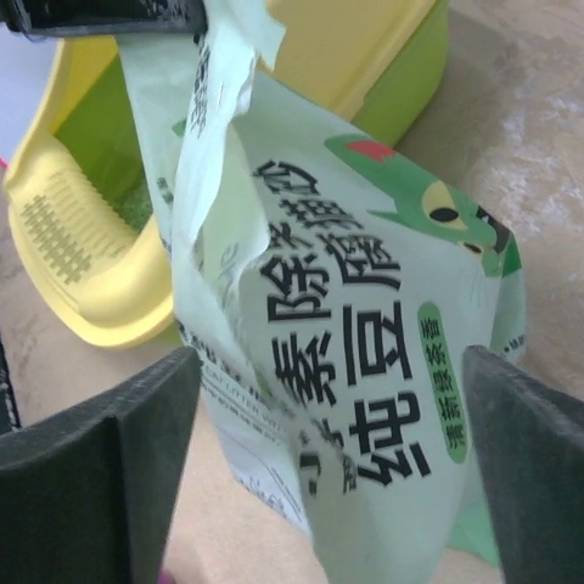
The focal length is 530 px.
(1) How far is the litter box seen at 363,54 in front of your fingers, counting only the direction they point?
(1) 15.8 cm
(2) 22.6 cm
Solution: 2
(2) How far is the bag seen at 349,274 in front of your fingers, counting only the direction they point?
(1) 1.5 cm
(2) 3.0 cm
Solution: 2
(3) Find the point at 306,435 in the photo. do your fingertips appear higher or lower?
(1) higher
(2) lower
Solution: 1
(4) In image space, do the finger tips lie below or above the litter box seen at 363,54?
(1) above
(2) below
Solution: 2
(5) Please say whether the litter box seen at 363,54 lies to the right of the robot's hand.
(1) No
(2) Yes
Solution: 2
